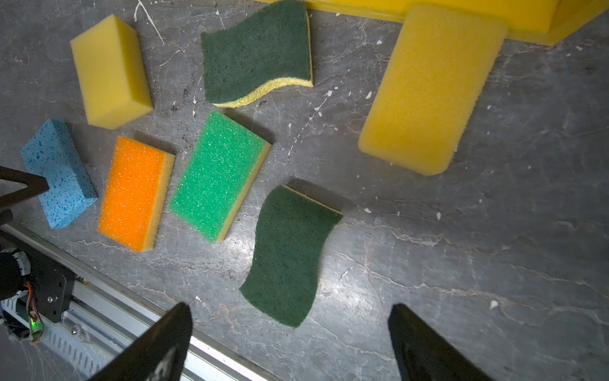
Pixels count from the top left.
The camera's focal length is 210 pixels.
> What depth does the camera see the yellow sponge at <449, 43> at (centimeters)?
Roughly 16.1cm.
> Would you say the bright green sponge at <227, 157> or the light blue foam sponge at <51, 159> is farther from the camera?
Farther: the light blue foam sponge
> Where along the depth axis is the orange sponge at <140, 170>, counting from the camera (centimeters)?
24.5cm, roughly.
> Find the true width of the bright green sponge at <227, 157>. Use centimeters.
About 6.9cm.
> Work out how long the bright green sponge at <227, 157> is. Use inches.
Looks like 4.4in.
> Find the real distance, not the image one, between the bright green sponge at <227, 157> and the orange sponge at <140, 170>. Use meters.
Roughly 0.112m.
